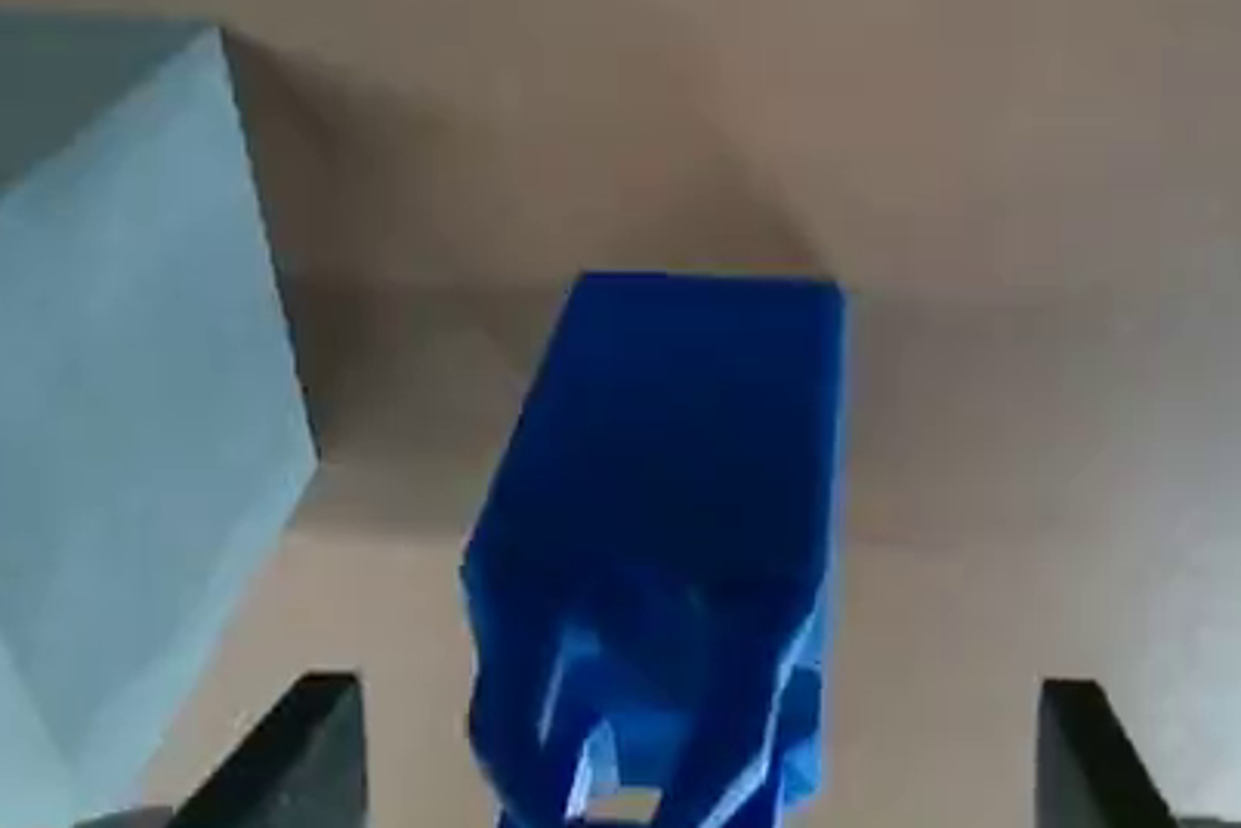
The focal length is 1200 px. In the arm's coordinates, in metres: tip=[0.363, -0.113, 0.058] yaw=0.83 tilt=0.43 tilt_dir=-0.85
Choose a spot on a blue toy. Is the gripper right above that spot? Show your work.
Blue toy: at (652, 548)
Going straight down, the gripper lands at: (707, 699)
Error right in the image ≈ -0.007 m
Error up in the image ≈ 0.024 m
Image right, in the arm's axes = (cos(yaw), sin(yaw)) = (cos(0.83), sin(0.83)) = (0.675, 0.738)
Image up, in the arm's axes = (-sin(yaw), cos(yaw)) = (-0.738, 0.675)
Move = error right * image right + error up * image up = -0.007 * (0.675, 0.738) + 0.024 * (-0.738, 0.675) = (-0.022, 0.011) m
Target = tip + move = (0.363, -0.113) + (-0.022, 0.011) = (0.341, -0.102) m
Length of the move = sqrt((-0.022)^2 + 0.011^2) = 0.025 m
Lined up (within 0.02 m)? 0.025 >= 0.02, so no
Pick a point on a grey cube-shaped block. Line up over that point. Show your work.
Grey cube-shaped block: at (47, 446)
Going straight down, the gripper lands at: (707, 699)
Error right in the image ≈ -0.082 m
Error up in the image ≈ 0.033 m
Image right, in the arm's axes = (cos(yaw), sin(yaw)) = (cos(0.83), sin(0.83)) = (0.675, 0.738)
Image up, in the arm's axes = (-sin(yaw), cos(yaw)) = (-0.738, 0.675)
Move = error right * image right + error up * image up = -0.082 * (0.675, 0.738) + 0.033 * (-0.738, 0.675) = (-0.080, -0.038) m
Target = tip + move = (0.363, -0.113) + (-0.080, -0.038) = (0.283, -0.151) m
Length of the move = sqrt((-0.080)^2 + (-0.038)^2) = 0.089 m
Lined up already (within 0.02 m)? 0.089 >= 0.02, so no
